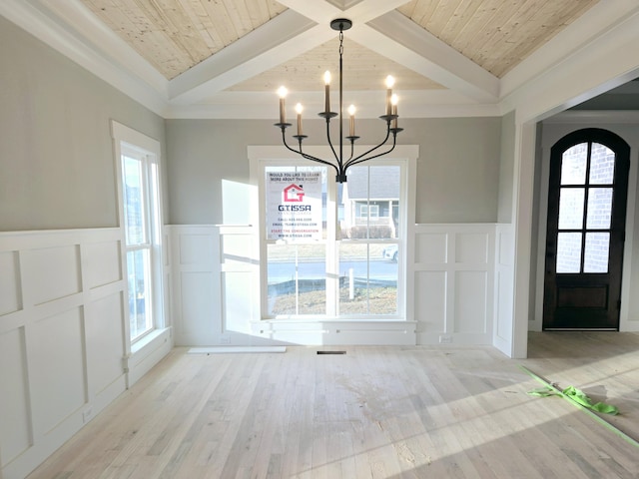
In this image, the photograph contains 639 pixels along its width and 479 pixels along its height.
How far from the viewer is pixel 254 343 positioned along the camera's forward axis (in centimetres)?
383

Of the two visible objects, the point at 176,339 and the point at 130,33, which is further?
the point at 176,339

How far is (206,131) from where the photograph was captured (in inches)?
145

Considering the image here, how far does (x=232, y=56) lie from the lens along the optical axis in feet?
9.72

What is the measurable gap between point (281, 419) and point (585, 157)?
458 cm

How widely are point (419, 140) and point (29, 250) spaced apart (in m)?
3.45

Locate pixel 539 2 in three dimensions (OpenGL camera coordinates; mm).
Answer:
(1462, 1575, -2250)

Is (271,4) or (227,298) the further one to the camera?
(227,298)

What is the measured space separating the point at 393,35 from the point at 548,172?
109 inches

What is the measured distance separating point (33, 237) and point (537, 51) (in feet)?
12.6

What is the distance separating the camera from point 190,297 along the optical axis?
380cm

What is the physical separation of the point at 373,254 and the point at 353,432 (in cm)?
195

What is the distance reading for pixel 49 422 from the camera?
2072 mm

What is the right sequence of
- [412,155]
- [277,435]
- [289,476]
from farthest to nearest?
[412,155]
[277,435]
[289,476]

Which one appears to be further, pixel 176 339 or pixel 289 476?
pixel 176 339

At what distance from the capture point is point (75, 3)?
209 centimetres

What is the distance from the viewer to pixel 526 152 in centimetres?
328

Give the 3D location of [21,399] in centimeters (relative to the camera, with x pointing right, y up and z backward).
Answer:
(-165, -89, -188)

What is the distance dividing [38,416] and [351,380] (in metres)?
2.21

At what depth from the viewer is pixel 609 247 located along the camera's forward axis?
422cm

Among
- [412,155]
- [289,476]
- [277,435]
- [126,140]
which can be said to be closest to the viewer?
[289,476]

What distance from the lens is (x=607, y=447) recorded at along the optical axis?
2.13 meters

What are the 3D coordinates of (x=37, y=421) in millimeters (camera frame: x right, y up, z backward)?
(-1648, -1065, -1979)
